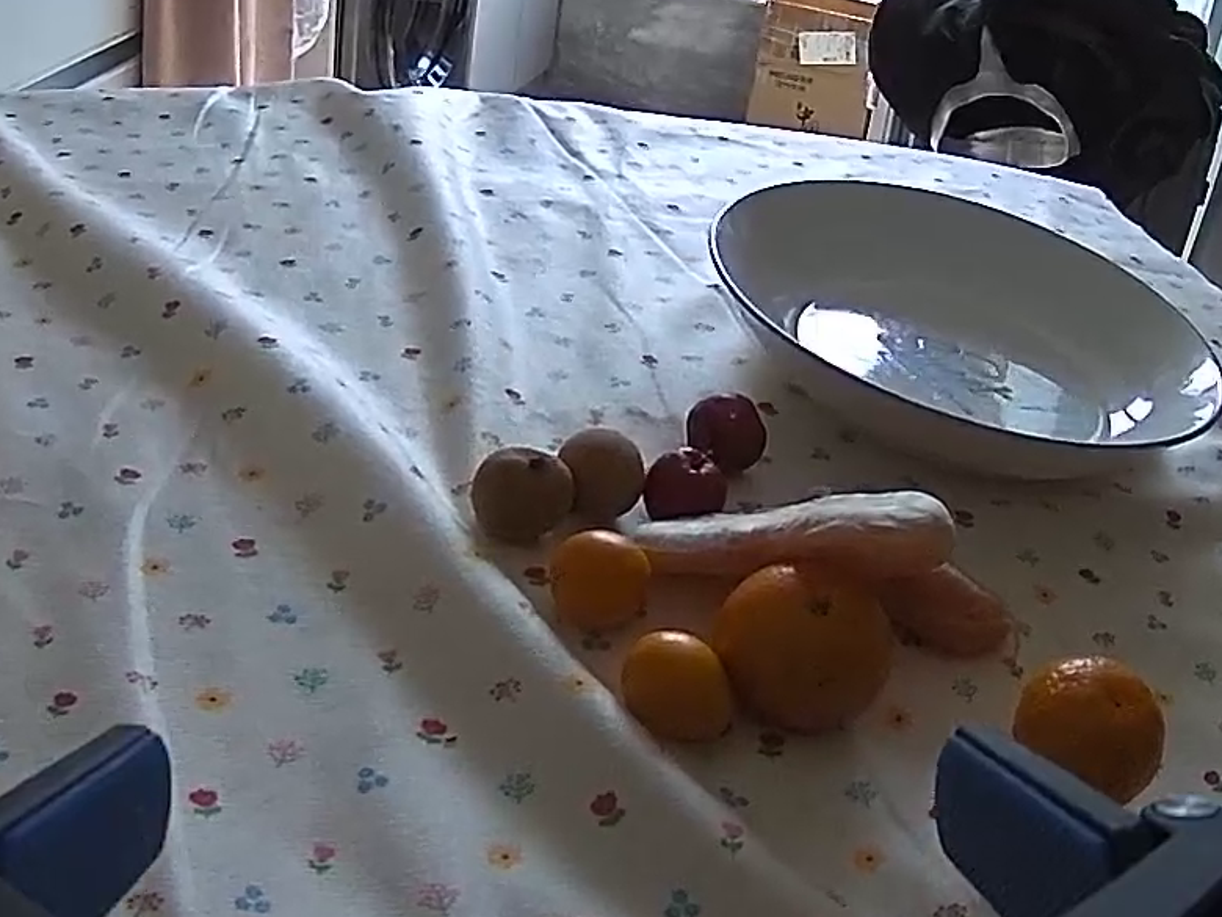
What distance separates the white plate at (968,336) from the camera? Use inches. 18.2 in.
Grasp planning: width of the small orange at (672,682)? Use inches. 1.0 in.
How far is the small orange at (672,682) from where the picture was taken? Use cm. 26.6 cm.
